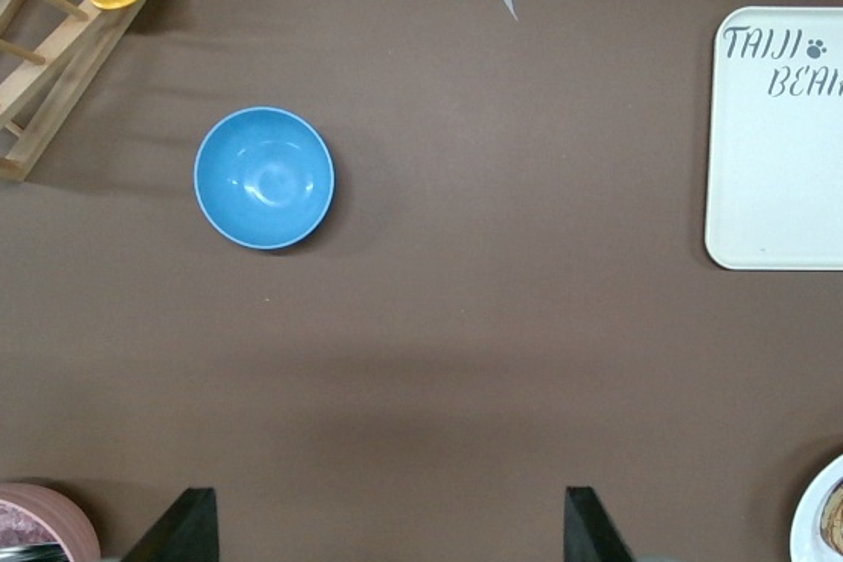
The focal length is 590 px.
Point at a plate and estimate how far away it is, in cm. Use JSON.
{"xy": [811, 81], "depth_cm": 60.1}
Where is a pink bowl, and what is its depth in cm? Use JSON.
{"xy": [66, 521], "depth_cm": 58.5}
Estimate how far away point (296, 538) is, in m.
0.654
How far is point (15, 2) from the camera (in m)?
0.584
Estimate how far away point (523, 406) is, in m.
0.637
